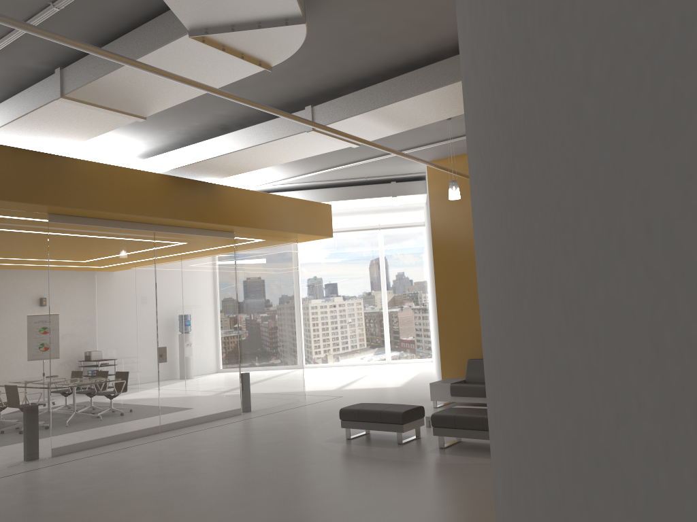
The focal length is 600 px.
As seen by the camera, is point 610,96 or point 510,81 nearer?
point 610,96

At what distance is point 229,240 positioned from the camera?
10.9 metres

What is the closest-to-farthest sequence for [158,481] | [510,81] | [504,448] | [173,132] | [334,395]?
[510,81] < [504,448] < [158,481] < [173,132] < [334,395]

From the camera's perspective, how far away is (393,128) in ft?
25.7

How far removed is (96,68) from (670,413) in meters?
6.25

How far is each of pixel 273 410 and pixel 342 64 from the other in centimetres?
662

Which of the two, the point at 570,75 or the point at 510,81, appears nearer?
the point at 570,75

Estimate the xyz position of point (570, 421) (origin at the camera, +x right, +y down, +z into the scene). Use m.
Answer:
(0.53, 0.38, 1.43)

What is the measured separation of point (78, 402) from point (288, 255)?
5012 mm

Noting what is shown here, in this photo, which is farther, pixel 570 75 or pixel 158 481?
pixel 158 481

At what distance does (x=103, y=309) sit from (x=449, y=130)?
18.9 ft

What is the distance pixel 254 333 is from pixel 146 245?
2.73m

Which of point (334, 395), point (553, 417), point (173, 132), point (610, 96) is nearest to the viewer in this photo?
point (610, 96)

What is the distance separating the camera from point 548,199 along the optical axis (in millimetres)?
1505

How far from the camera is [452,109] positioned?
7278 mm

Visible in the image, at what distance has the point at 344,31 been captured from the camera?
240 inches

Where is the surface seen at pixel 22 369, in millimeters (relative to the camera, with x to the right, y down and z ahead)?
(-4225, 1408, 7830)

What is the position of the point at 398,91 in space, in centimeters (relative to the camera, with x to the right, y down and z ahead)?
(57, -194, 689)

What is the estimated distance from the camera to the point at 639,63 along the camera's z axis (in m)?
0.87

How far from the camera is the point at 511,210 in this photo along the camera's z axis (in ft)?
6.79

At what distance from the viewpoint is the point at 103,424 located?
866cm

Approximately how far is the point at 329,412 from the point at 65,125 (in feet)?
20.1

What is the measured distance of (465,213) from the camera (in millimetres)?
11109
